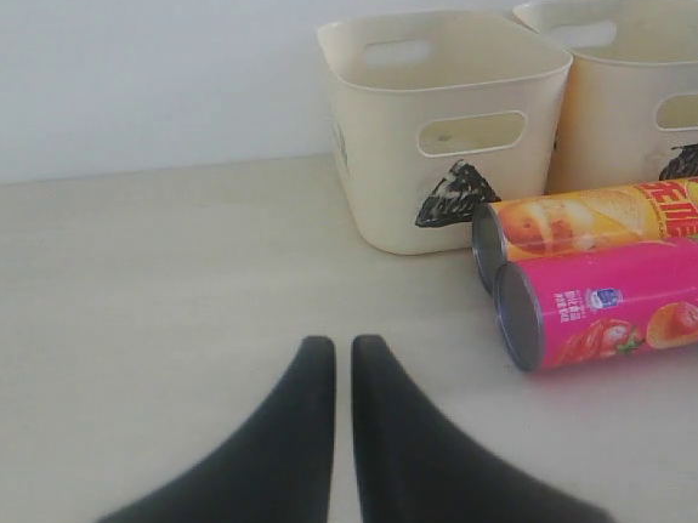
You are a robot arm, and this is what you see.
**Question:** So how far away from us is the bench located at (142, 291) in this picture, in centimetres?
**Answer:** 47.3

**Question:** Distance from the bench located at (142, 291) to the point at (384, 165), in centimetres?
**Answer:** 21.4

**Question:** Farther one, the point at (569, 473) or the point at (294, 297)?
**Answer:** point at (294, 297)

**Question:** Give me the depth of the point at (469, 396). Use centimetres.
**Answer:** 36.6

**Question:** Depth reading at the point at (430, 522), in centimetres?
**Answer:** 5.6

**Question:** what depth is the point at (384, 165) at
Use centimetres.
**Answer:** 44.0

